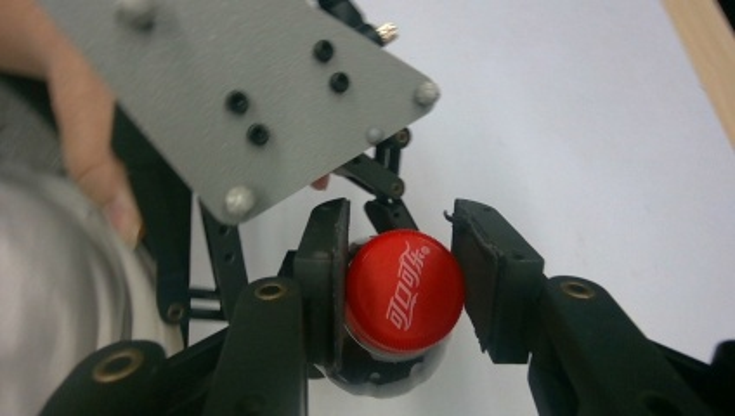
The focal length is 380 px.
(1) depth from camera for the point at (314, 125)
Answer in millimetres. Format: JSON
Solution: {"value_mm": 66}
(2) depth from camera for the red cap at (403, 290)
Answer in millimetres. Format: JSON
Solution: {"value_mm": 106}
(3) depth from camera for the point at (188, 170)
Answer in millimetres. Format: JSON
Solution: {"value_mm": 60}
(4) depth from camera for the point at (588, 227)
Answer in millimetres. Format: JSON
Solution: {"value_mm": 315}
(5) depth from camera for the point at (460, 103)
Answer in millimetres. Format: JSON
Solution: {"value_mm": 348}
(6) depth from camera for the point at (380, 132)
Answer in millimetres. Format: JSON
Solution: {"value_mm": 71}
(7) Is the point at (363, 288) more than 200 mm from where the picture was taken? Format: JSON
Solution: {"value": false}
(8) What's the range from the camera to the point at (44, 198)? Answer in millimetres. Format: JSON
Solution: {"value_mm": 303}
